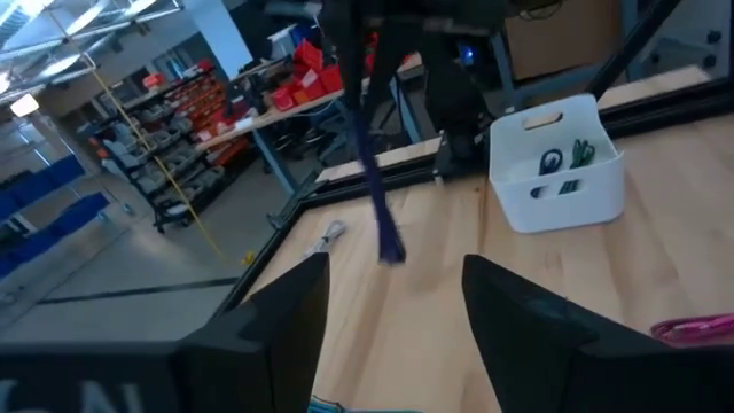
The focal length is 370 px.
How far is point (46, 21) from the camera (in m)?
4.084
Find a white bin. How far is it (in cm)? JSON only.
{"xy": [525, 135], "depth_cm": 56.2}
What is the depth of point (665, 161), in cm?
46.1
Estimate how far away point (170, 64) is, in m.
4.459
